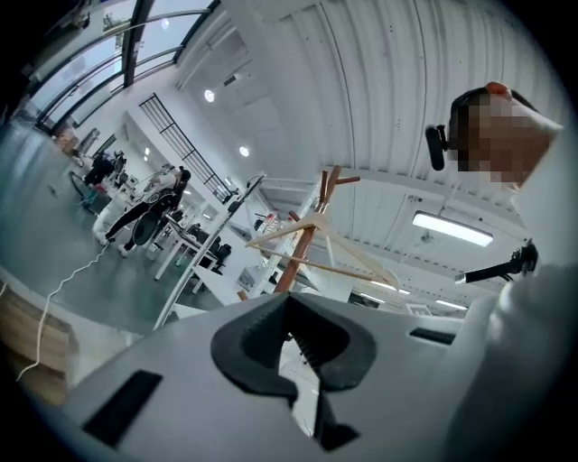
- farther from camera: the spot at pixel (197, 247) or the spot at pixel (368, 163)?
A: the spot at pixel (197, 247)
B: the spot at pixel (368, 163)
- A
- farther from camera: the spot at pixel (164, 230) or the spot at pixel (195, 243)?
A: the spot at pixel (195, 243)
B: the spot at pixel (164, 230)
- B
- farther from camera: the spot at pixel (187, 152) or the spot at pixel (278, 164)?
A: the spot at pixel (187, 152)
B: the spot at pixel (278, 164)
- A
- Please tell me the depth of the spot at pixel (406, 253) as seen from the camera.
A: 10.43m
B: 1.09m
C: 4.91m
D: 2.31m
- D
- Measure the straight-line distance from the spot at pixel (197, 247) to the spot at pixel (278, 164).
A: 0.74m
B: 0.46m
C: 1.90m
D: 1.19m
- C
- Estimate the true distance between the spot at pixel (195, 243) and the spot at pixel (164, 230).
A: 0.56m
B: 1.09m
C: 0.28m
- B
